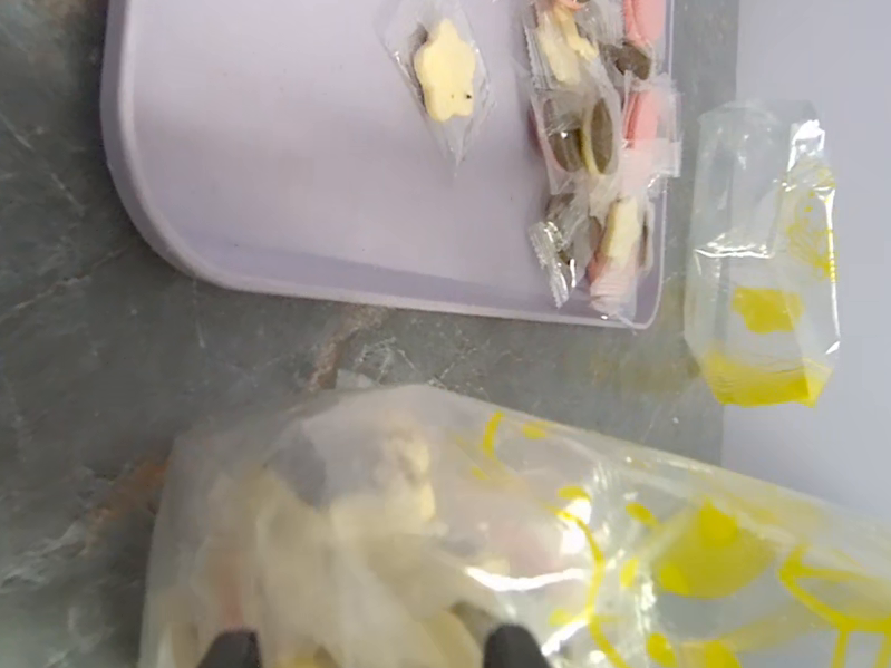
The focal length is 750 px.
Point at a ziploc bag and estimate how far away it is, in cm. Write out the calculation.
Pixel: (762, 287)
Edges: (761, 103), (761, 405)
Apparent size = 405 - 103 = 302 px
True size: about 19.6 cm
Depth = focal length * true size / apparent size = 750 * 19.6 / 302 = 48.7 cm
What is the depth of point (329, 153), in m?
0.205
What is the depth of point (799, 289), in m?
0.507
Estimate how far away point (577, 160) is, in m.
0.316
